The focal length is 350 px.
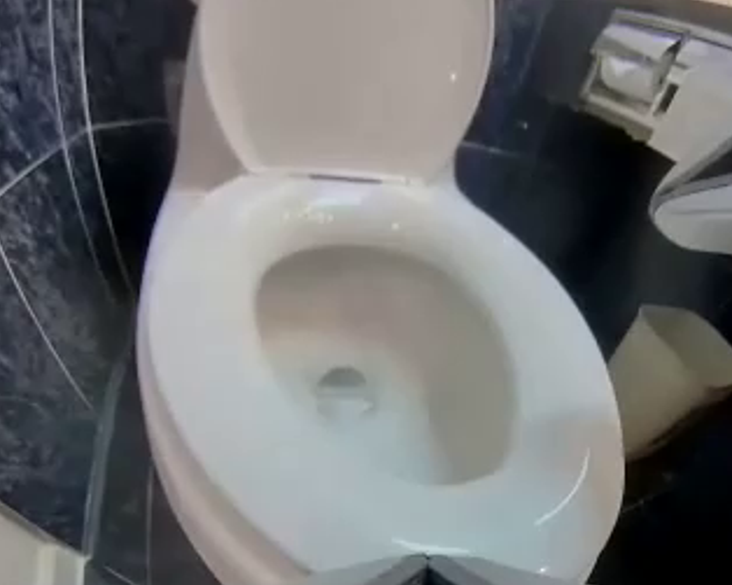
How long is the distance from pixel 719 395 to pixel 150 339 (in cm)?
78.8

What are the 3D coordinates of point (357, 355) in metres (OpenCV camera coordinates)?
(-0.013, 0.088, 0.493)

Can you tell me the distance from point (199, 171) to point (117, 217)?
0.38 meters

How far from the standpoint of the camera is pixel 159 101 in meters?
0.59

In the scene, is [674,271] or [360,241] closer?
[360,241]

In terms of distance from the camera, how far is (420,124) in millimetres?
466

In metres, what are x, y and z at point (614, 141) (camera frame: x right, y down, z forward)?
(0.573, -0.397, 0.723)

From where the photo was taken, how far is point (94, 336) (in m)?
0.59

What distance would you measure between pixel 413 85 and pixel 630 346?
0.56m

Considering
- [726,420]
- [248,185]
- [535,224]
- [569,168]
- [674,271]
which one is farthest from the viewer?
[535,224]

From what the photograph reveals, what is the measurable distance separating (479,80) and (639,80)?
24.5 centimetres

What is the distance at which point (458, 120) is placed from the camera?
472 mm

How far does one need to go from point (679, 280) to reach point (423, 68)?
2.252 feet

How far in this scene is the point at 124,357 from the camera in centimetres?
70.8

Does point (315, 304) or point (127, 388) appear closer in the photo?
point (315, 304)

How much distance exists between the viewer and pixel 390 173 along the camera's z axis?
0.48 m

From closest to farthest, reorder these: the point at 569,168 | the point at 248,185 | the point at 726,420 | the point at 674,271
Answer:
the point at 248,185 < the point at 726,420 < the point at 674,271 < the point at 569,168

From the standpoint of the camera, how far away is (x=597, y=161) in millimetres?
768

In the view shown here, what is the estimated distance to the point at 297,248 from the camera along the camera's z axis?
39.4 cm

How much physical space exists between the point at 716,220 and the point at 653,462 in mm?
792

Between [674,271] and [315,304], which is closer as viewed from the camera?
[315,304]

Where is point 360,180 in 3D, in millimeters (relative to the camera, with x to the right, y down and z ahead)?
(-9, -140, 449)

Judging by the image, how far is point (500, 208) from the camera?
86.7cm
